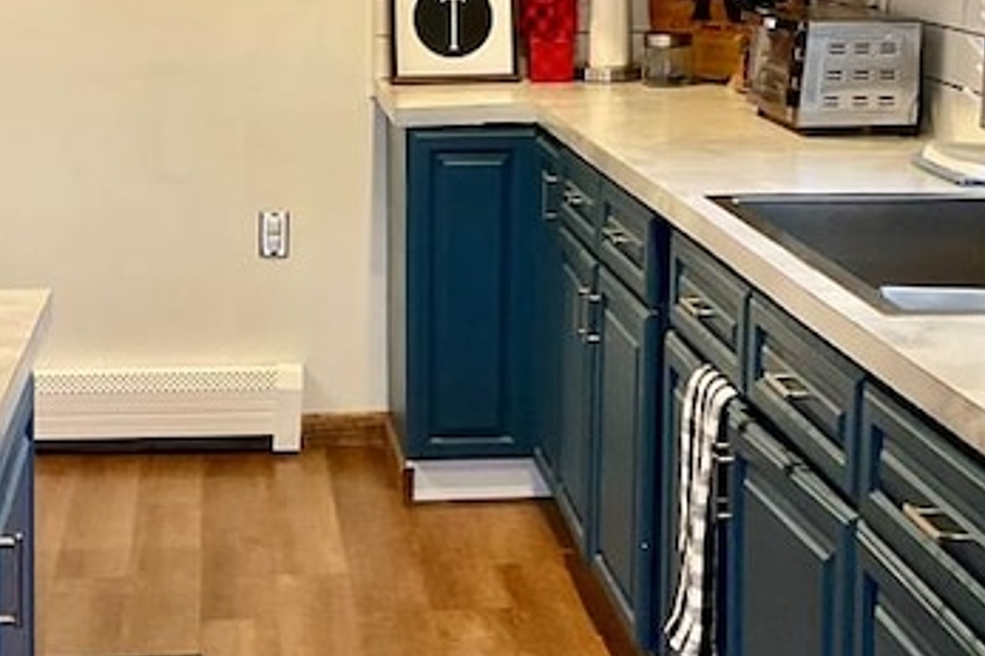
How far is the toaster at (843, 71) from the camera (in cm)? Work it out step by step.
Edge pixels: (744, 70), (922, 70)
Actual size ≈ 33.4 cm
Size in the image = 922 - 744 = 178 px
Focal length ≈ 2010 px
Depth = focal length · actual size / size in the image = 2010 · 33.4 / 178 = 377.2 cm
